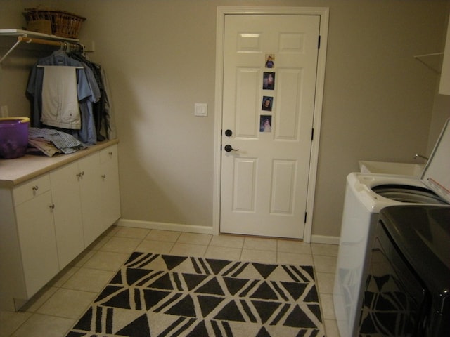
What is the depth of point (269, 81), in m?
3.021
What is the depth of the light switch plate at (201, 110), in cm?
317.0
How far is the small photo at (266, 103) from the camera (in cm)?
306.8
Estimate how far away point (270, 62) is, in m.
2.979
